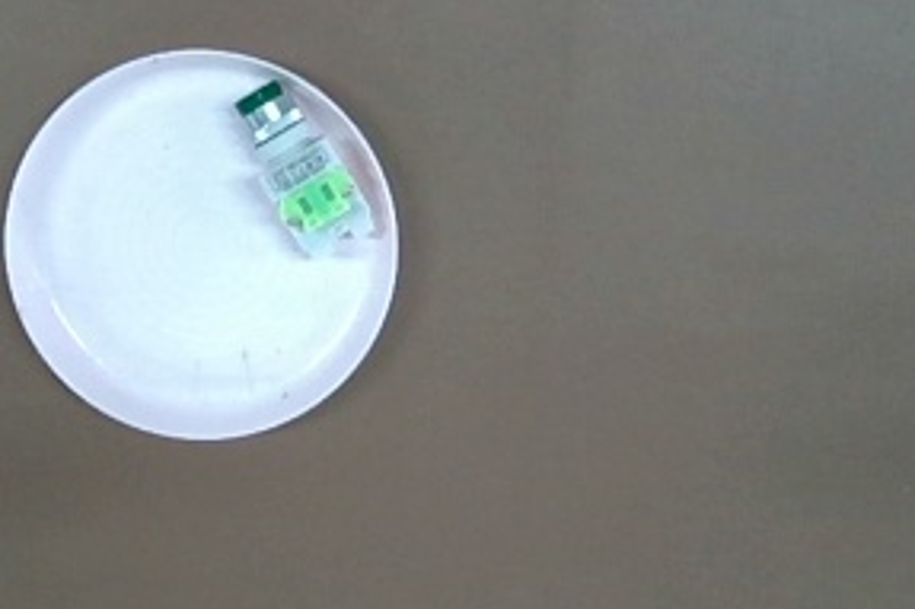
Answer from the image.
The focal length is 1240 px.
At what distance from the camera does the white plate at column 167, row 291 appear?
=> roughly 59.8 cm
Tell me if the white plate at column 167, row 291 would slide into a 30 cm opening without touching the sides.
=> yes
